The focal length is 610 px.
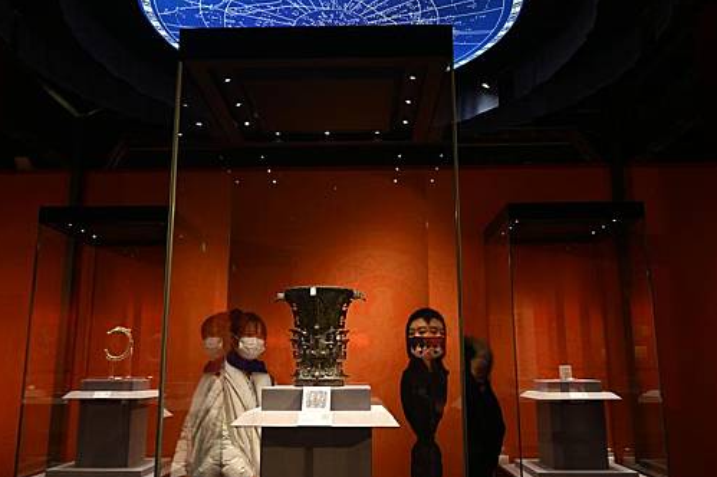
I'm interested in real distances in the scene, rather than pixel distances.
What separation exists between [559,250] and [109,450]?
108 inches

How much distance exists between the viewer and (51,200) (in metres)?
4.17

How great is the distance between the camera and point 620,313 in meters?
3.55

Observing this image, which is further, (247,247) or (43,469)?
(43,469)

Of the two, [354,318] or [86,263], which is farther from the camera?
[86,263]

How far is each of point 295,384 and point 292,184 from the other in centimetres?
89

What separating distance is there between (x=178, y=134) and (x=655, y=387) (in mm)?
2810

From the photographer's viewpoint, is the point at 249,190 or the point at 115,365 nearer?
the point at 249,190

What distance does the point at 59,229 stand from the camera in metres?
3.59

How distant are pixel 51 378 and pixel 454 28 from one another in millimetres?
2997

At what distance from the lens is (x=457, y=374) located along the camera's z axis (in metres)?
2.62

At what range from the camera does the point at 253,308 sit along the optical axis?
2645 millimetres

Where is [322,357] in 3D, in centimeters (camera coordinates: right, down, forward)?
(-15, 48, 248)

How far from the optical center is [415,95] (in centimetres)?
283

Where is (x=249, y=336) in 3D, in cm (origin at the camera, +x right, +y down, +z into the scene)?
(-48, 43, 265)

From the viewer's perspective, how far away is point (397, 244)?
2.75m

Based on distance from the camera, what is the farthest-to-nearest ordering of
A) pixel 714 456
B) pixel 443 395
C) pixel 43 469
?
pixel 714 456, pixel 43 469, pixel 443 395

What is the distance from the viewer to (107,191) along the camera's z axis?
166 inches

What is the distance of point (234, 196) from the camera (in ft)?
9.06

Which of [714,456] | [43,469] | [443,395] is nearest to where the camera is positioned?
[443,395]

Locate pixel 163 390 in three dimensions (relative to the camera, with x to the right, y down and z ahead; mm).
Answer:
(-800, 620, 2475)

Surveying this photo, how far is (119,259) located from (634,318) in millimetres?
3030

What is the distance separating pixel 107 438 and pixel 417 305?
188 centimetres
